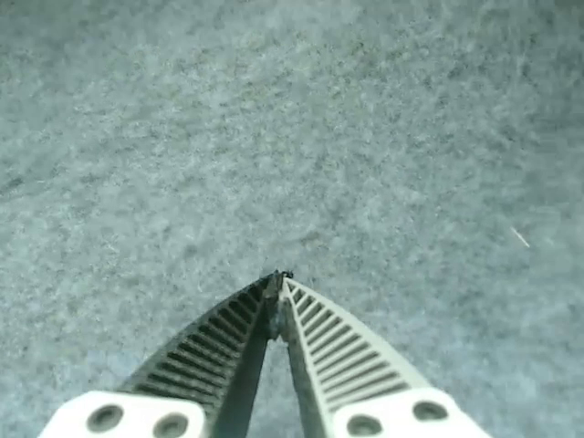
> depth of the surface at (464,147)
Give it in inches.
About 6.0 inches.
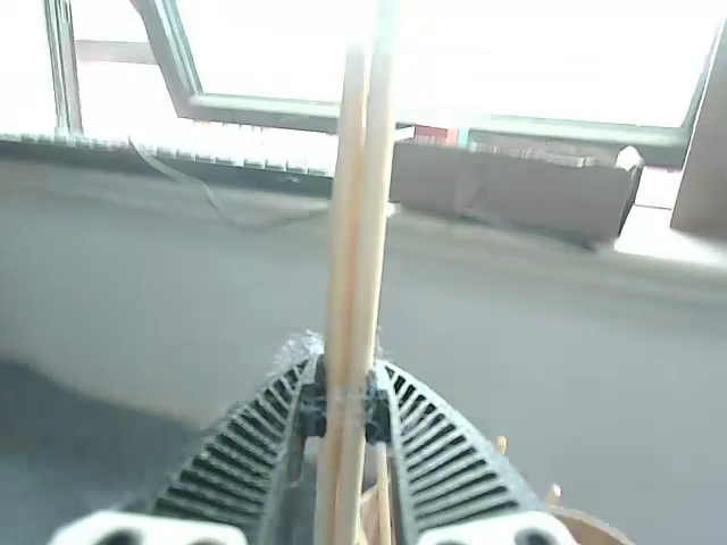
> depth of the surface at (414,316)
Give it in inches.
About 18.5 inches.
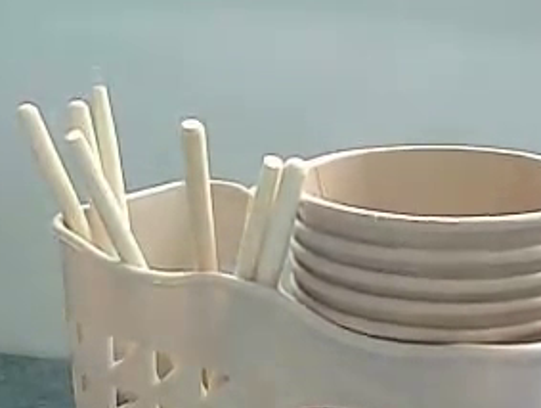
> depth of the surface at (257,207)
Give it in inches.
About 7.8 inches.
